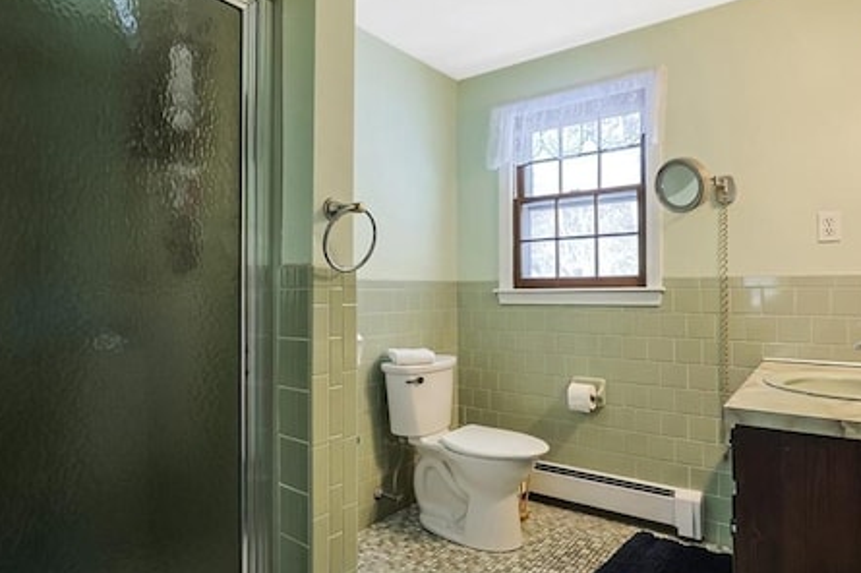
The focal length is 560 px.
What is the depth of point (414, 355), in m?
2.566
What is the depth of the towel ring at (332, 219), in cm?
126.7
